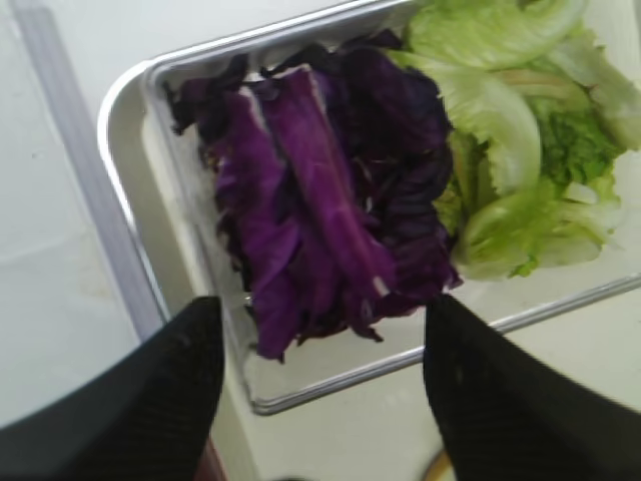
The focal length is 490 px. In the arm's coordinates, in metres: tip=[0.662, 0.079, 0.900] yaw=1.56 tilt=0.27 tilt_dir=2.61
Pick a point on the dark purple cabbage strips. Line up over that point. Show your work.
Dark purple cabbage strips: pixel (321, 210)
Where the gripper would land: (295, 258)
Error right in the image ≈ 0.009 m
Error up in the image ≈ 0.020 m
Image right, in the arm's axes = (cos(yaw), sin(yaw)) = (cos(1.56), sin(1.56)) = (0.011, 1.000)
Image up, in the arm's axes = (-sin(yaw), cos(yaw)) = (-1.000, 0.011)
Move = error right · image right + error up · image up = 0.009 · (0.011, 1.000) + 0.020 · (-1.000, 0.011) = (-0.020, 0.009) m
Target = tip + move = (0.662, 0.079) + (-0.020, 0.009) = (0.642, 0.088) m
Length of the move = √((-0.020)² + 0.009²) = 0.022 m
Lined up already (within 0.02 m)? 0.022 ≥ 0.02, so no
